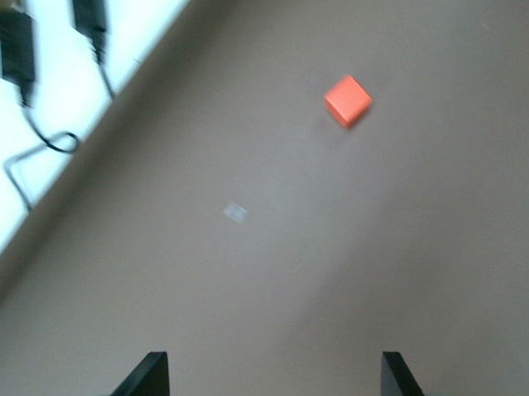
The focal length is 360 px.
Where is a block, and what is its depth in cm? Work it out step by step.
Position in the image: (348, 100)
Endpoints: (333, 115), (361, 86)
Apparent size = sqrt((361 - 333)**2 + (115 - 86)**2) = 40 px
True size ~ 5.7 cm
Distance from the camera = focal length * true size / apparent size = 360 * 5.7 / 40 = 51.3 cm
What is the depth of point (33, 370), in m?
0.63
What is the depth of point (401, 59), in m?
0.56
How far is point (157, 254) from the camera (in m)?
0.60
